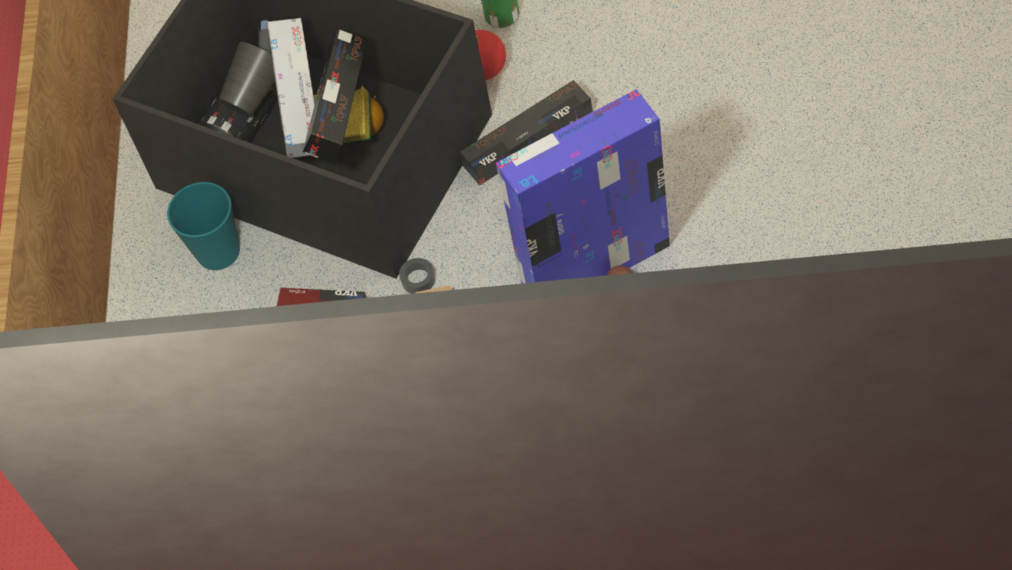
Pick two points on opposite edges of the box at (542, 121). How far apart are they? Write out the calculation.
Real size ~ 20.7 cm
Opposite edges: (466, 170), (586, 94)
Size in the image = sqrt((586 - 466)**2 + (170 - 94)**2) = 142 px
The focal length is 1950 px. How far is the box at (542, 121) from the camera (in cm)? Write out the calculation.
Depth = focal length * real size / size in the image = 1950 * 20.7 / 142 = 284.3 cm
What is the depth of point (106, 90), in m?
3.150
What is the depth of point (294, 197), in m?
2.638
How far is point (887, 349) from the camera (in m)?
2.112
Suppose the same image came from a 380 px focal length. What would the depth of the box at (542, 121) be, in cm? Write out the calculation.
Depth = focal length * real size / size in the image = 380 * 20.7 / 142 = 55.4 cm
